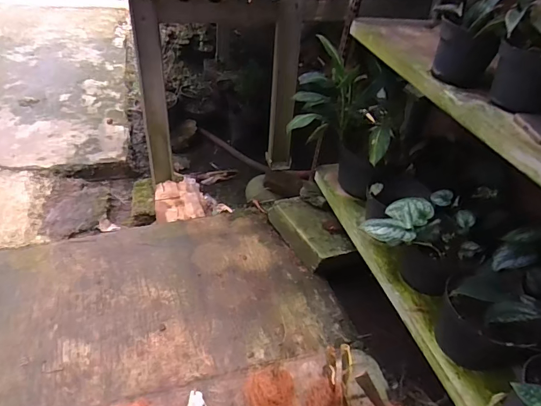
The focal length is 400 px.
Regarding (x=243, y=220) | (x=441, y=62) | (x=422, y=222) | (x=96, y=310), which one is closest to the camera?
(x=441, y=62)

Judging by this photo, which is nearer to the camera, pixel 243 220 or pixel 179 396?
pixel 179 396

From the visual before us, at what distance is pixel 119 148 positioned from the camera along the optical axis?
1531 mm

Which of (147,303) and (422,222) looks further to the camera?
(147,303)

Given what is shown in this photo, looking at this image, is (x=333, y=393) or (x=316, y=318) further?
(x=316, y=318)

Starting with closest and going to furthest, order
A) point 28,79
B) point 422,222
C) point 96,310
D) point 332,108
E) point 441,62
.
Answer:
point 441,62 → point 422,222 → point 96,310 → point 332,108 → point 28,79

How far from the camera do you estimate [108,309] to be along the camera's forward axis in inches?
39.35

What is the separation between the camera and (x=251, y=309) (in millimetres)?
1035

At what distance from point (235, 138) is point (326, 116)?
88.9 cm

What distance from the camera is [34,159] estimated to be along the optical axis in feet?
4.744

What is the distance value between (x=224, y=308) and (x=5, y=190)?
0.862 metres

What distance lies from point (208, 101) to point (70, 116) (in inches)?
23.69

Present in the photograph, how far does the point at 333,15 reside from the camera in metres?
1.219

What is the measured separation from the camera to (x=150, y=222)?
4.243 ft

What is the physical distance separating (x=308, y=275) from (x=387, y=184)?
1.290 feet

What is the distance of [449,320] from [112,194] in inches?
44.80

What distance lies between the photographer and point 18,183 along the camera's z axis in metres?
1.338

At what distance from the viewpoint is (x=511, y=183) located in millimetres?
974

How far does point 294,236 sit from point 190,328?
0.399 m

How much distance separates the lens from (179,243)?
117.1 centimetres

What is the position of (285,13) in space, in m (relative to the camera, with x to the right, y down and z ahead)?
(0.043, -0.551, 1.171)

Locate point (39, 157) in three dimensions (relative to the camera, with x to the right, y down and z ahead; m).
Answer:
(-0.844, -0.164, 1.451)

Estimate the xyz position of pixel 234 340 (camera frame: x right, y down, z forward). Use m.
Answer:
(-0.087, 0.329, 0.958)
